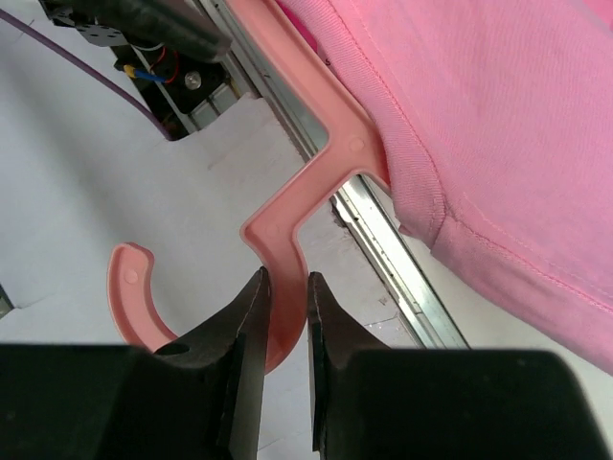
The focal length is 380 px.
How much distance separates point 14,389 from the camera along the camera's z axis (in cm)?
3.1

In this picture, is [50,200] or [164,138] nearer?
[164,138]

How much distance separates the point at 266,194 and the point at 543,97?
30.2cm

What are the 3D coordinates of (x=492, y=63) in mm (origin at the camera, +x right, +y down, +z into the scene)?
(75, -70, 150)

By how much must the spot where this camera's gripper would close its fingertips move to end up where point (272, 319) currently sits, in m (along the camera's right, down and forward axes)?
(-0.007, 0.015, -0.006)

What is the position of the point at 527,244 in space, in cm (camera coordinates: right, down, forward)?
(8.2, 0.3, 13.8)

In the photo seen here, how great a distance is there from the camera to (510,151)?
0.15 m

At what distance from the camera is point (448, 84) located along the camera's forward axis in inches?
5.78

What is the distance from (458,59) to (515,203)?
0.06 metres

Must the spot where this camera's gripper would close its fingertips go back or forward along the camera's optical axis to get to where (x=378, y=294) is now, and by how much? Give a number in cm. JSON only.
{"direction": "forward", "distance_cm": 25.8}

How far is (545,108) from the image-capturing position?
148mm

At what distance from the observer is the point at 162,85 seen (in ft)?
1.35

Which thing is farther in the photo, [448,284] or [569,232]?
[448,284]

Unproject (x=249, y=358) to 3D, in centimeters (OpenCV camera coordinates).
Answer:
(-1.2, 2.7, 8.1)

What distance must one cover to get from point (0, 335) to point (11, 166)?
0.925 ft

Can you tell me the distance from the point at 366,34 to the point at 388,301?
310mm

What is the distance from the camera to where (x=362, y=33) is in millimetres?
140

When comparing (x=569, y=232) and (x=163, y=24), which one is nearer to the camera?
(x=163, y=24)

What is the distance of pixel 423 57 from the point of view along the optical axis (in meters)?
0.15

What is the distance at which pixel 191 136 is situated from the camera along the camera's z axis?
0.43 meters

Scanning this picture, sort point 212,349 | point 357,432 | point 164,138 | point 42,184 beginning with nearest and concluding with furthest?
point 357,432, point 212,349, point 164,138, point 42,184

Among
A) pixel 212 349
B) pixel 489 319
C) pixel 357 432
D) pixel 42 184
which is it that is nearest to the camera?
pixel 357 432

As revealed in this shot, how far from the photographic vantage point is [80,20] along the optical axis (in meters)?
0.30

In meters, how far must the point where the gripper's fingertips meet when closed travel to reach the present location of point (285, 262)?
0.009

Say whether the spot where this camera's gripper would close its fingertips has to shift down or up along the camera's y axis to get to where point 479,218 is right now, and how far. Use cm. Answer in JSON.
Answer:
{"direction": "up", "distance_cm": 2.3}

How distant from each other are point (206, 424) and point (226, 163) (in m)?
0.39

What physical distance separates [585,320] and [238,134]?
0.35 m
